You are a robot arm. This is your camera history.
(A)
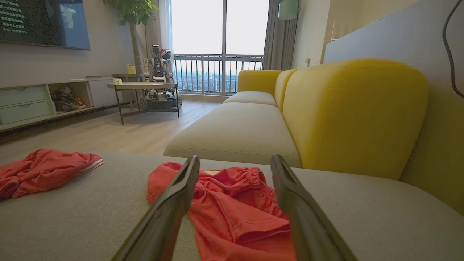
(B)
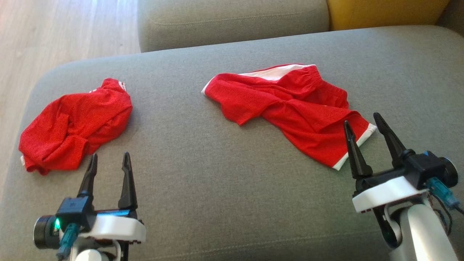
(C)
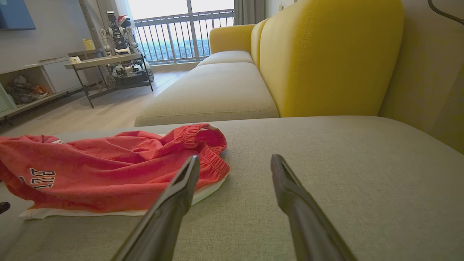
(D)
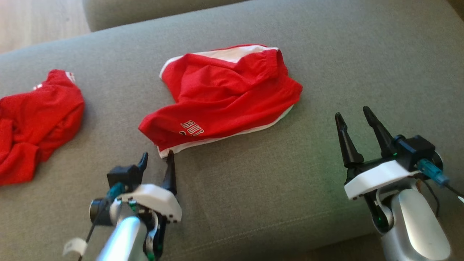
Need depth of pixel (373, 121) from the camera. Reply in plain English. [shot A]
The picture puts pixel (373, 121) at a depth of 51.3 centimeters.
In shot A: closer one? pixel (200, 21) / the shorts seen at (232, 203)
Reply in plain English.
Of the two, pixel (200, 21) and the shorts seen at (232, 203), the one nearest the camera is the shorts seen at (232, 203).
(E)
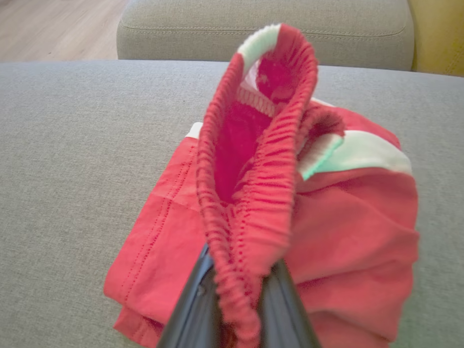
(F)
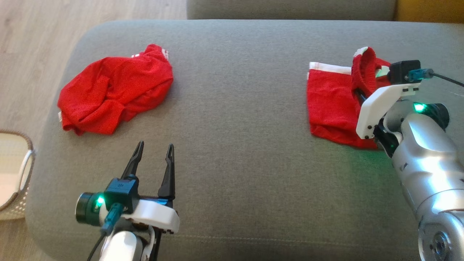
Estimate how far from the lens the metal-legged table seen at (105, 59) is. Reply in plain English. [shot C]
The distance from the camera to the metal-legged table seen at (105, 59) is 176.8 centimeters.
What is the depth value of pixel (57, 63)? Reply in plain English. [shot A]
The camera is separated from pixel (57, 63) by 207.0 centimeters.
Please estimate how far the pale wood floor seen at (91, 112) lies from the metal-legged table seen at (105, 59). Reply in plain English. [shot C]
The 3D distance between the pale wood floor seen at (91, 112) and the metal-legged table seen at (105, 59) comes to 55.6 centimeters.
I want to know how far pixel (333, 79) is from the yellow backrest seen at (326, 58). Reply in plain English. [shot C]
The distance from pixel (333, 79) to the yellow backrest seen at (326, 58) is 6.6 centimeters.
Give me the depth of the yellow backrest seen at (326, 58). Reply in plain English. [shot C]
The z-distance from the camera to the yellow backrest seen at (326, 58) is 48.8 centimeters.
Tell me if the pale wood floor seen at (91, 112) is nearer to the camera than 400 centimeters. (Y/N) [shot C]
Y
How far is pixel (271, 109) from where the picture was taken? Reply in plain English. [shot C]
Pixel (271, 109) sits 66.0 centimeters from the camera.
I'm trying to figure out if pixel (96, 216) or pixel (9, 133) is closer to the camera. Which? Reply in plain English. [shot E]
Out of pixel (96, 216) and pixel (9, 133), closest to the camera is pixel (96, 216).
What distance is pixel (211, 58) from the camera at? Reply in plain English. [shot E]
From where the picture was taken, pixel (211, 58) is about 45.1 centimeters away.
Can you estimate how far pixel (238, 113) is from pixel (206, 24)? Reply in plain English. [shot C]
Measured point to point, pixel (206, 24) and pixel (238, 113) are 355.9 centimeters apart.
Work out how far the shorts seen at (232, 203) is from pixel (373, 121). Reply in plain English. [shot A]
Pixel (373, 121) lies at a distance from the shorts seen at (232, 203) of about 50.3 centimeters.
